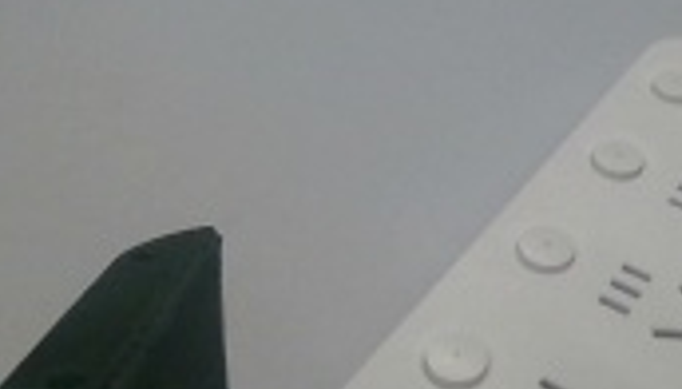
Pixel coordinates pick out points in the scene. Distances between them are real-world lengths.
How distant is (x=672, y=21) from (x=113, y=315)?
0.318 m

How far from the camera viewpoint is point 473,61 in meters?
0.332

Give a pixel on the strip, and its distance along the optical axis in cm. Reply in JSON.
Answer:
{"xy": [584, 351], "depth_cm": 19.2}

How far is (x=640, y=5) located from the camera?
359mm

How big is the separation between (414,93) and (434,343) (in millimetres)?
143

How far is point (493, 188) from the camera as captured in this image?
281 millimetres

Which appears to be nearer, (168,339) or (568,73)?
(168,339)

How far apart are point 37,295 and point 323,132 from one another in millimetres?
108

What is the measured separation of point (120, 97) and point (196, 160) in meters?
0.048

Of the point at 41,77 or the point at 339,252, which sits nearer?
the point at 339,252

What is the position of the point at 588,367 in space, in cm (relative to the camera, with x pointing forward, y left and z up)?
(18.9, -5.6, -3.9)

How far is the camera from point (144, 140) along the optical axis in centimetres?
30.5

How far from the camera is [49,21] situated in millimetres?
360

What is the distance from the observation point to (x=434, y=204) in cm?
27.7

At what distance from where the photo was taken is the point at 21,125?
313 mm

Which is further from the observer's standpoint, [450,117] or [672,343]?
[450,117]

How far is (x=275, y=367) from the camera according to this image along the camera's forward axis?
234 millimetres

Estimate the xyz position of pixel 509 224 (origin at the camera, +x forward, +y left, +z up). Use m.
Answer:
(0.223, -0.044, -0.008)
